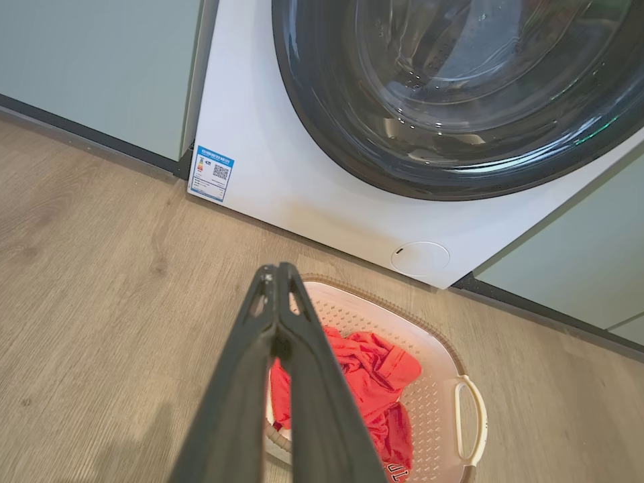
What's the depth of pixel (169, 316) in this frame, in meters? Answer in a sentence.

The camera sees pixel (169, 316) at a depth of 0.50 m.

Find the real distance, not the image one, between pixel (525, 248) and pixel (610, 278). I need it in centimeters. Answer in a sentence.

The distance of pixel (525, 248) from pixel (610, 278) is about 21 cm.

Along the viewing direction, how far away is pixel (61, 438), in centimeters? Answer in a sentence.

In camera coordinates, pixel (61, 438) has a depth of 36 cm.

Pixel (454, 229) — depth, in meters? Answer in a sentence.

Along the camera's viewing axis, pixel (454, 229) is 0.63 m out.

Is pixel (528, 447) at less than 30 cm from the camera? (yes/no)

No

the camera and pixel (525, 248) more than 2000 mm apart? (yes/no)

No

